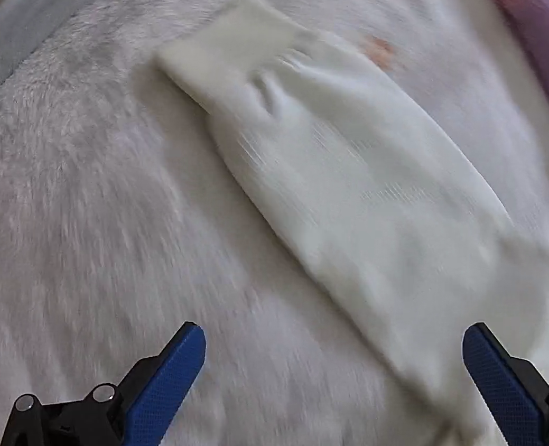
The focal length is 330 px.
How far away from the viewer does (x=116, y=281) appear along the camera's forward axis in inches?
7.18

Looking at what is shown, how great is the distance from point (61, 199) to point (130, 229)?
5.3 cm

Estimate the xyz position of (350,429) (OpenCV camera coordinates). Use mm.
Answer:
(56, 169, 222)

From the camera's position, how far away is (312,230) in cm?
21.4

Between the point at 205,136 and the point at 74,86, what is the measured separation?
103 mm

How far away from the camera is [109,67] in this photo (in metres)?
0.180

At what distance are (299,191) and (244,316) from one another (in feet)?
0.291

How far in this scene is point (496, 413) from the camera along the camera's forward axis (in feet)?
0.240

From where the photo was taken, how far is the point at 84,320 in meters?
0.176

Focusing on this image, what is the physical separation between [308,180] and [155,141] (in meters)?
0.104

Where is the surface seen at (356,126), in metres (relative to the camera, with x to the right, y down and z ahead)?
(0.059, -0.072, 0.228)

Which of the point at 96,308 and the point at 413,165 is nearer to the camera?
the point at 96,308

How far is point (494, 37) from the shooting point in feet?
0.969

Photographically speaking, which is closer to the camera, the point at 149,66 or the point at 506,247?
the point at 149,66

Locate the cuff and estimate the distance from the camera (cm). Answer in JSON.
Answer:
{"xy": [234, 48], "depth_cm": 20.2}

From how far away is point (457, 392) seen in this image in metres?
0.223

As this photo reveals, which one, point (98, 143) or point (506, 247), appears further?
point (506, 247)

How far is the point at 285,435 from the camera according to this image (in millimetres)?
209
